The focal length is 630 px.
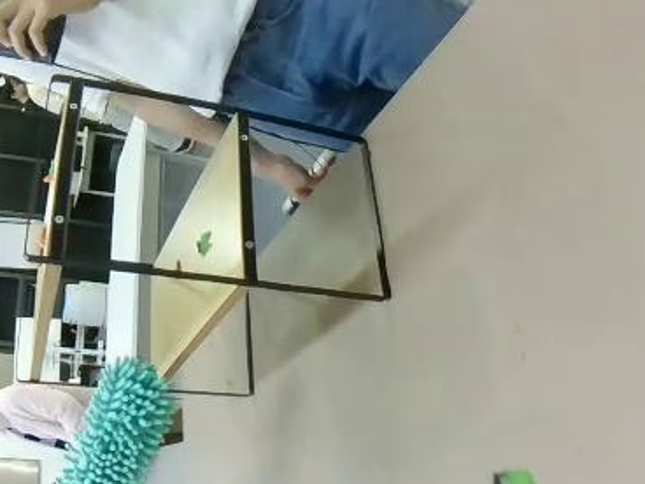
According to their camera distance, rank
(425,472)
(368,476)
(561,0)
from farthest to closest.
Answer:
(368,476) > (425,472) > (561,0)

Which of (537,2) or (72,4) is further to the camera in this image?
(72,4)

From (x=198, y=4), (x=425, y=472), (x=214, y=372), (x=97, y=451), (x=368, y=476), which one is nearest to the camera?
(x=425, y=472)

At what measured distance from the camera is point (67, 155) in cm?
53.8

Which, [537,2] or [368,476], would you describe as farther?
[368,476]

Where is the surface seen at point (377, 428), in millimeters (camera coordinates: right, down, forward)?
(58, 192, 629)

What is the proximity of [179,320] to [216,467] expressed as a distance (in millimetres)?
419

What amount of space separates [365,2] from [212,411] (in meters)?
0.74

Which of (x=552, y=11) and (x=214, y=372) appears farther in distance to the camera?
(x=214, y=372)

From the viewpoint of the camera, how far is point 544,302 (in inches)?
17.77

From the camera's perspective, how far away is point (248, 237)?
0.59 m

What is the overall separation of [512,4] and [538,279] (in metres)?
0.25

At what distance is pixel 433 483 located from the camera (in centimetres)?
53.2

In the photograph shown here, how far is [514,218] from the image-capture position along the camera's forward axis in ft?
1.63

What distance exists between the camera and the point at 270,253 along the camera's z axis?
94.9cm

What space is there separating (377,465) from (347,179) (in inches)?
13.29

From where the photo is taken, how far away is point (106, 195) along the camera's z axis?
6390 mm

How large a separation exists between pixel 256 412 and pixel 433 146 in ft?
1.70

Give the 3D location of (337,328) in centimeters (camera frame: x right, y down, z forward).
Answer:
(1.8, 10.1, 73.4)

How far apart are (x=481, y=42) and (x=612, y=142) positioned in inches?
7.69

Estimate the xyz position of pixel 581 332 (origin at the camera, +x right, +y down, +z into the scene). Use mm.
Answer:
(183, 60, 415)

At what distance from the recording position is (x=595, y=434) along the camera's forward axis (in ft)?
1.27

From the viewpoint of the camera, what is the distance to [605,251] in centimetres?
40.6
